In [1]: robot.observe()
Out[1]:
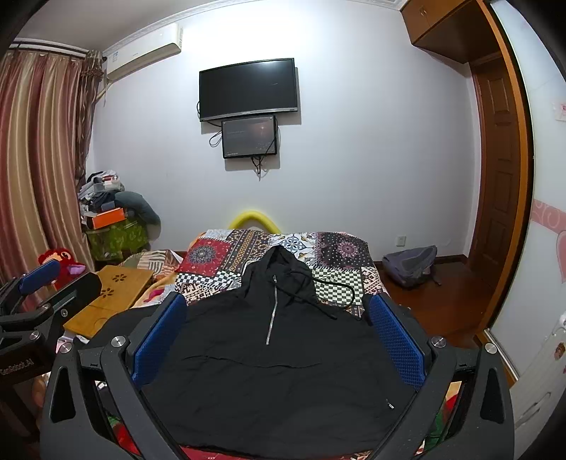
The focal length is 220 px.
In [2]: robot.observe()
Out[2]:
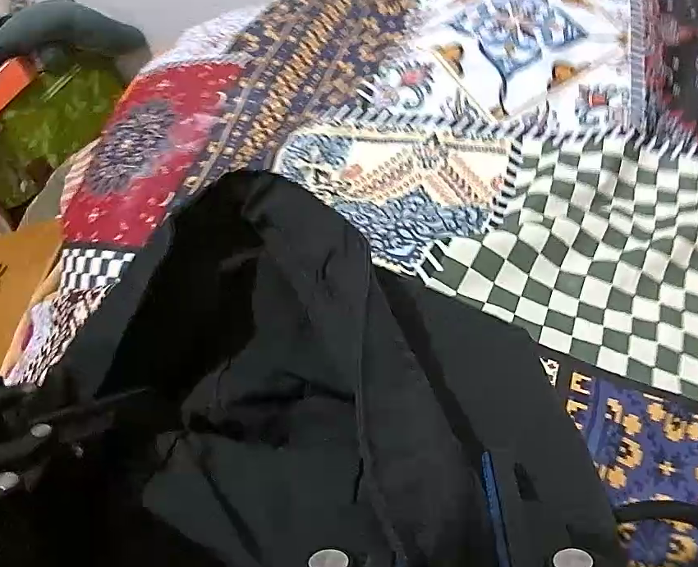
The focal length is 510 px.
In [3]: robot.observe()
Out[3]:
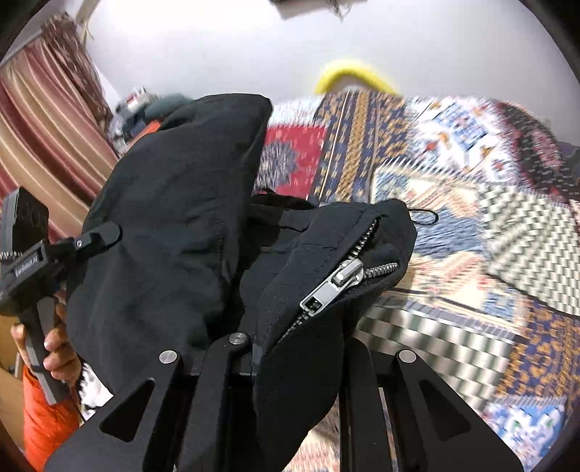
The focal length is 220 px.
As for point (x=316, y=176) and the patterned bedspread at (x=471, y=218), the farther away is point (x=316, y=176).
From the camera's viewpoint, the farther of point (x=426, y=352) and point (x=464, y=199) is point (x=464, y=199).
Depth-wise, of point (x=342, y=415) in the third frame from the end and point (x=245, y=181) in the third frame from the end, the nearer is point (x=342, y=415) in the third frame from the end.
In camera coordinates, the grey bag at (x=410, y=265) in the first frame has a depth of 1.37 m.
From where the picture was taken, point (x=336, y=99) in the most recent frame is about 0.38 m away.
